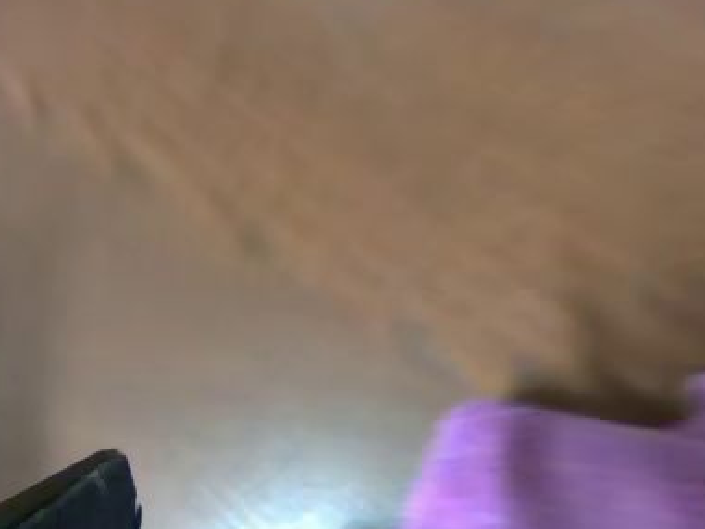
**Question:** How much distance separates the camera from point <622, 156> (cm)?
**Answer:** ~20.8 centimetres

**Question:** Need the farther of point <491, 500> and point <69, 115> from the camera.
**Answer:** point <69, 115>

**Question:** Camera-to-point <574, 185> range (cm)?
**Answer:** ~21.1 centimetres

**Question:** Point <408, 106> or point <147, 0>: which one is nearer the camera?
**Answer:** point <408, 106>

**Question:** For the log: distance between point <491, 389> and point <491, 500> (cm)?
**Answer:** ~4.2 centimetres

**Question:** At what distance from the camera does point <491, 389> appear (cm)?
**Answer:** ~19.9 centimetres

